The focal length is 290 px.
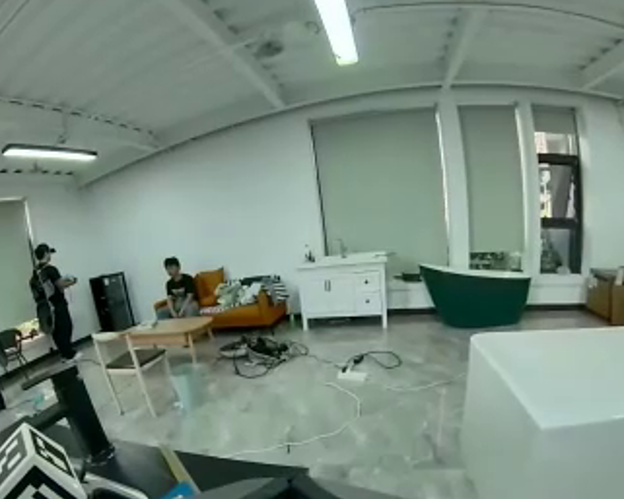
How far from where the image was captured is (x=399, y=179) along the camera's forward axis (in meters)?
3.862

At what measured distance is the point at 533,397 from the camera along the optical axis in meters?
0.721

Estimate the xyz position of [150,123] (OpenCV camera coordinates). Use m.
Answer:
(-2.077, -1.790, 3.687)

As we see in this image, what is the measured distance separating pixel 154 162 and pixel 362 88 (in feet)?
10.365

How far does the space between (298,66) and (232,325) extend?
3.100 metres

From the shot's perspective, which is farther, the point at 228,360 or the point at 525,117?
the point at 525,117

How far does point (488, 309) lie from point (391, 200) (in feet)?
5.879

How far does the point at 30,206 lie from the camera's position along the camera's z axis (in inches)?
146.95

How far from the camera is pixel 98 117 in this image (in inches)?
120.04

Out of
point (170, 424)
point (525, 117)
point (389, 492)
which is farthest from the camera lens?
point (525, 117)

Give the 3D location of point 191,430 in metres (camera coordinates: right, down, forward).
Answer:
(-0.802, 1.151, 1.576)

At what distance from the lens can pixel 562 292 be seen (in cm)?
334.9

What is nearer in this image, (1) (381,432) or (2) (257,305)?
(1) (381,432)

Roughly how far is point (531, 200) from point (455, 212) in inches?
40.42

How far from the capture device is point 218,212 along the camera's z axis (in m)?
4.251

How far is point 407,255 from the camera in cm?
388.8

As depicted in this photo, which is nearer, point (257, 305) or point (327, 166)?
point (257, 305)

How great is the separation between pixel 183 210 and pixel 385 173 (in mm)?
2907

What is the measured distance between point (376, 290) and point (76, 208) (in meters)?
5.202

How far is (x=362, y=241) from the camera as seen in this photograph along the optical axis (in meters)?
4.000

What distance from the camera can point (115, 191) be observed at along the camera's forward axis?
4.559 metres

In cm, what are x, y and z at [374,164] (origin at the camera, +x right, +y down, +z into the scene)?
(79.7, -112.0, 391.5)

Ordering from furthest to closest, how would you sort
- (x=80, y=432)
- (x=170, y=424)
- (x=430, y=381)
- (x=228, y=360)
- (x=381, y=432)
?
(x=228, y=360) > (x=430, y=381) > (x=170, y=424) > (x=381, y=432) > (x=80, y=432)
